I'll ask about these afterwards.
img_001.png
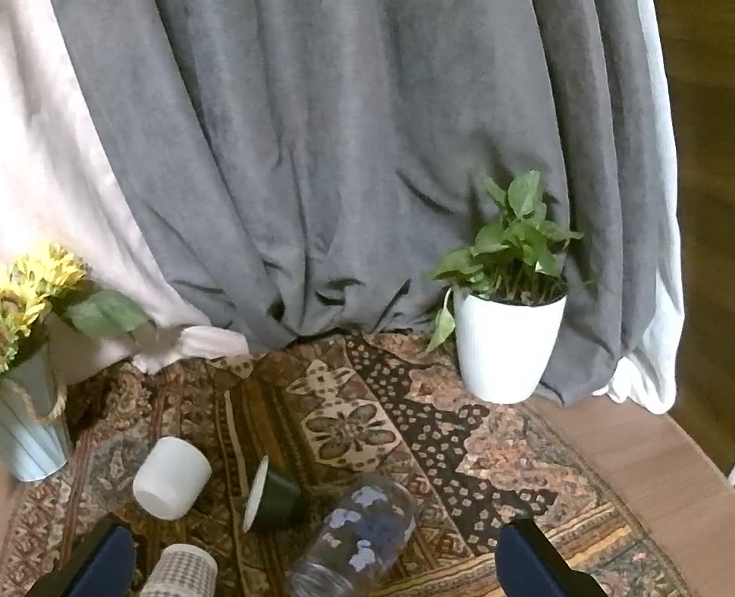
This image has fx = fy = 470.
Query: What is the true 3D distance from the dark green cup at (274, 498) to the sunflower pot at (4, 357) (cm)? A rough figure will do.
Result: Looks like 29 cm.
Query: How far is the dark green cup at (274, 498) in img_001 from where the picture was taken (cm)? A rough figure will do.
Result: About 37 cm.
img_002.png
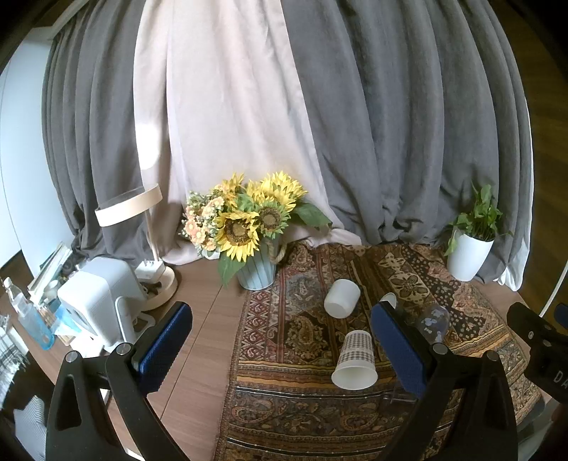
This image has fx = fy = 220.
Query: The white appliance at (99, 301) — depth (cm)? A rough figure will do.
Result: The white appliance at (99, 301) sits about 27 cm away.
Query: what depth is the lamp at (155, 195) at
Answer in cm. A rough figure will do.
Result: It's 42 cm away.
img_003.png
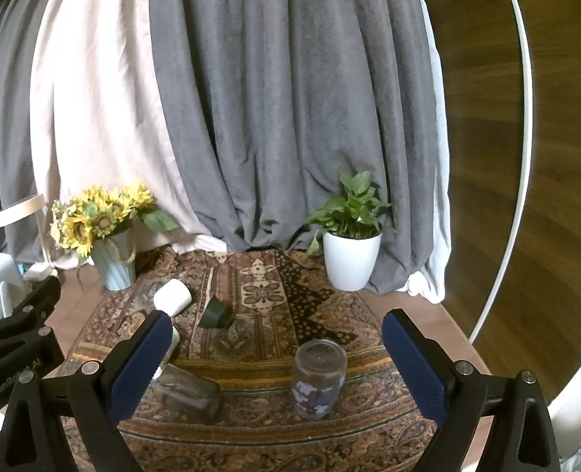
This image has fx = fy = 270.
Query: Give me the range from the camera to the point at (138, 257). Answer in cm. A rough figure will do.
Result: I'd estimate 70 cm.
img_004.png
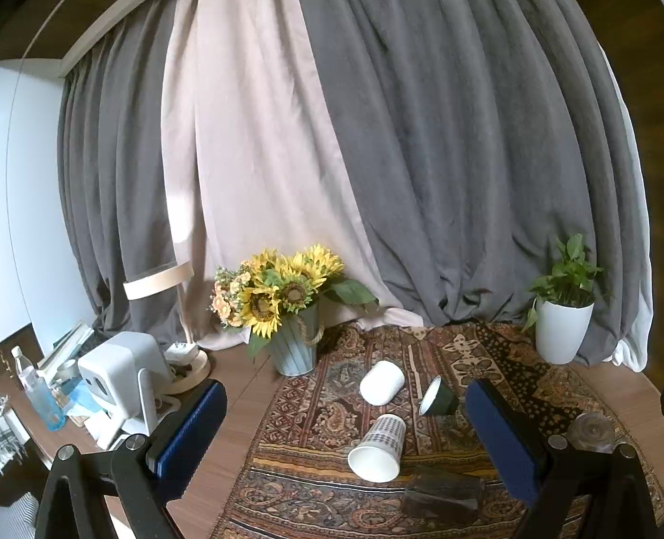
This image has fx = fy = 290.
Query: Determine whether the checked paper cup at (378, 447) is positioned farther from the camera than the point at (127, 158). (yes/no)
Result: no
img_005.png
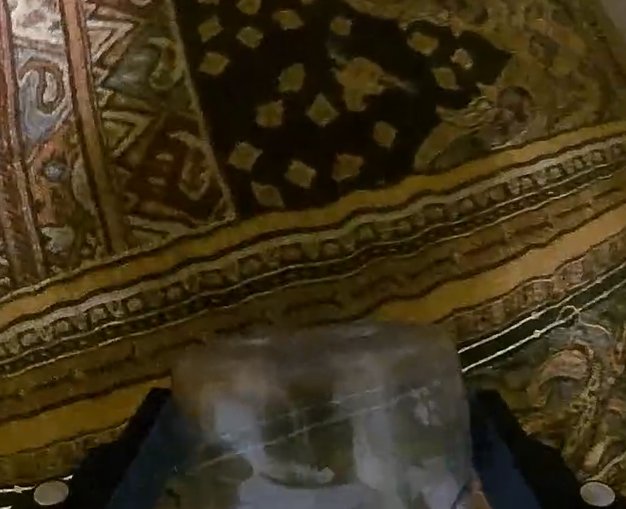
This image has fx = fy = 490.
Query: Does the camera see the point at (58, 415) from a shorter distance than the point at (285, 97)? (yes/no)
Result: yes
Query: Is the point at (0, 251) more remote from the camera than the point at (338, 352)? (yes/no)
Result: yes
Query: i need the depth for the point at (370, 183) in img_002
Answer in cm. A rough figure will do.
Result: 50 cm, roughly.
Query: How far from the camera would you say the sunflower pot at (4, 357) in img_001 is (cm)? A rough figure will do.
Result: 33 cm.
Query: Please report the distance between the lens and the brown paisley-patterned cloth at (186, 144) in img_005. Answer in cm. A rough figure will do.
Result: The brown paisley-patterned cloth at (186, 144) in img_005 sits about 15 cm away.
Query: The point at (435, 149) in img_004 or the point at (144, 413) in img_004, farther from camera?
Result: The point at (435, 149) in img_004 sits farther back.
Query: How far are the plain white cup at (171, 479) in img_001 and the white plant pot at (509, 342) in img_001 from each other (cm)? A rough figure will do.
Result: 39 cm
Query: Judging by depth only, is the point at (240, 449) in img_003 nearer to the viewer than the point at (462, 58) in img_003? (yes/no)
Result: yes
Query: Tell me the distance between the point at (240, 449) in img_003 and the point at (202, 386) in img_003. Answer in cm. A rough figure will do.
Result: About 11 cm.
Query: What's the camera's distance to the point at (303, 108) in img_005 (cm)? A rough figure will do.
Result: It's 16 cm away.
